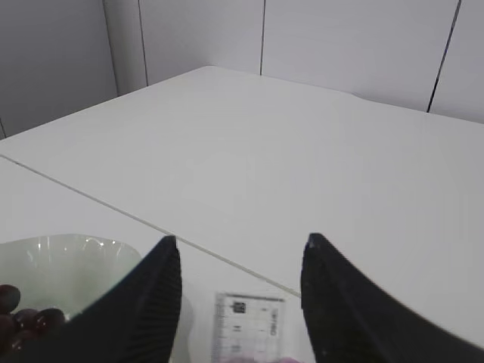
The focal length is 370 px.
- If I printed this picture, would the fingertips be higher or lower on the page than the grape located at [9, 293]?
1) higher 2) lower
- 1)
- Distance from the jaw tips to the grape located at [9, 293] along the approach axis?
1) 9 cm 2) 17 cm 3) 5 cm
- 1)
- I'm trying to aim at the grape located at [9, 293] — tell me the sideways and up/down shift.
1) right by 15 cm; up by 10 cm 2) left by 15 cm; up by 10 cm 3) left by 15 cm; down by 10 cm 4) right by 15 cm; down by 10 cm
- 3)
